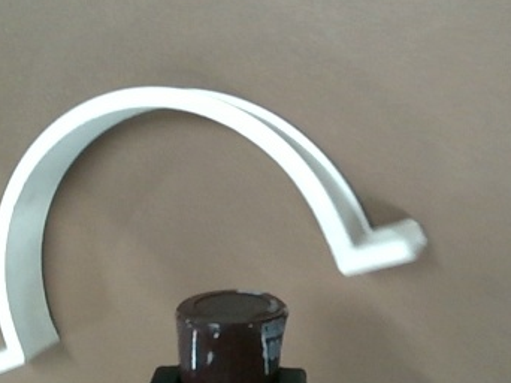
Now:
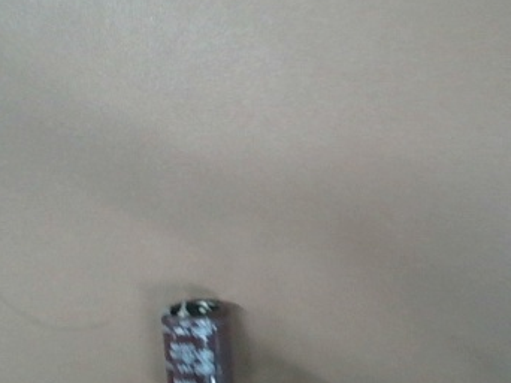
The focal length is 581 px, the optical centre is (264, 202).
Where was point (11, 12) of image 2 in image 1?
out of view
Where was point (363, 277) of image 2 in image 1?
out of view
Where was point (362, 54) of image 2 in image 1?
out of view
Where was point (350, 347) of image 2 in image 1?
out of view
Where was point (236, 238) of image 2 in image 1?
out of view
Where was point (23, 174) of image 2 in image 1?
out of view
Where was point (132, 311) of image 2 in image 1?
out of view
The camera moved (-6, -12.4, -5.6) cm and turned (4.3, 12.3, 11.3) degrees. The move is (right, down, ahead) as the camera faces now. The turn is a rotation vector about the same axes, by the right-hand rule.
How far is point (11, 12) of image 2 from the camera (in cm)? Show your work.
In image 1: out of view, so can't triangulate
Estimated depth ≈ 25.7 cm
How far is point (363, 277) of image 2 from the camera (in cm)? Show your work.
In image 1: out of view, so can't triangulate
Estimated depth ≈ 26.1 cm
